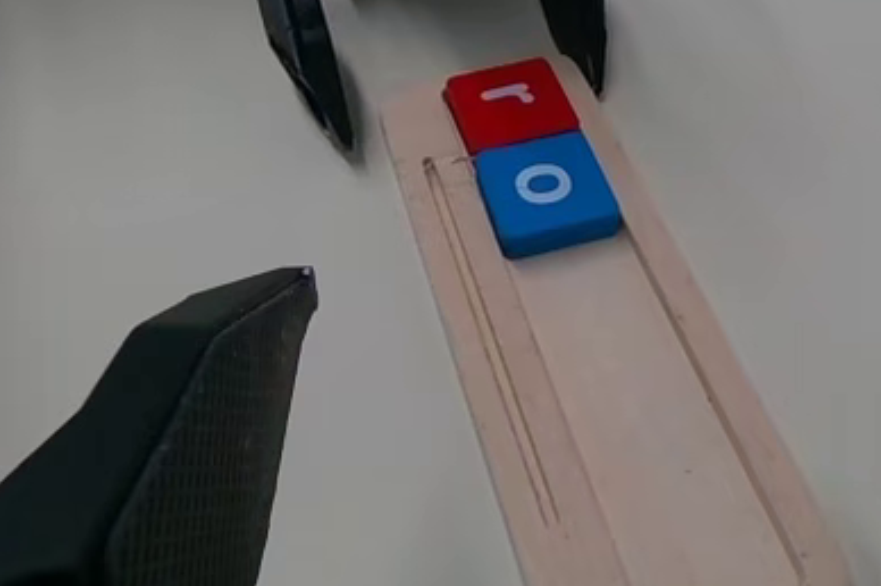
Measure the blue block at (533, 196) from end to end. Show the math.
Physical span ≈ 3.1 cm
Opposite edges: (487, 208), (604, 180)
Span in pixels = sqrt((604 - 487)^2 + (208 - 180)^2) = 120 px
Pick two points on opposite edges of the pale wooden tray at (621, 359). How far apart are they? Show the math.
Physical span ≈ 6.0 cm
Opposite edges: (471, 408), (720, 328)
Span in pixels = sqrt((720 - 471)^2 + (408 - 328)^2) = 262 px
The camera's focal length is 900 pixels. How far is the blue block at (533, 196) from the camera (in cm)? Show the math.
Distance = focal length * physical span / span in pixels = 900 * 3.1 / 120 = 23.2 cm
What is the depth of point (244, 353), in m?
0.079
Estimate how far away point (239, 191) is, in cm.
23.9
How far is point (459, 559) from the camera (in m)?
0.178
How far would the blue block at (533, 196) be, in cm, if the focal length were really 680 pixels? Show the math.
Distance = focal length * physical span / span in pixels = 680 * 3.1 / 120 = 17.6 cm
